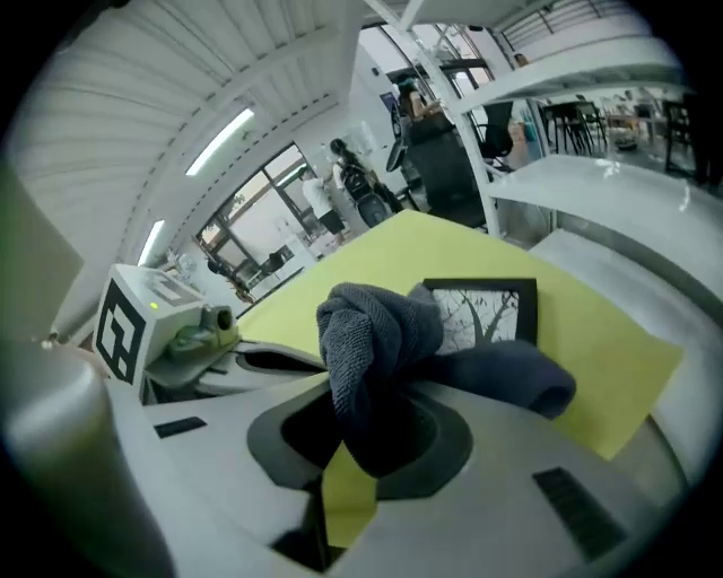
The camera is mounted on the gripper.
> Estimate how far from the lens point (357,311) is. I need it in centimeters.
9.3 cm.
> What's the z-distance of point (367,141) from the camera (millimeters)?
2632 mm.
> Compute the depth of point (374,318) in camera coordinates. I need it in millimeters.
86 mm.
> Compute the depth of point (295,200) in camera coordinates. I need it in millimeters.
3463 mm.
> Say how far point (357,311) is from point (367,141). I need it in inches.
148.3 in.
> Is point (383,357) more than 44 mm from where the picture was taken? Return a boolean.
True
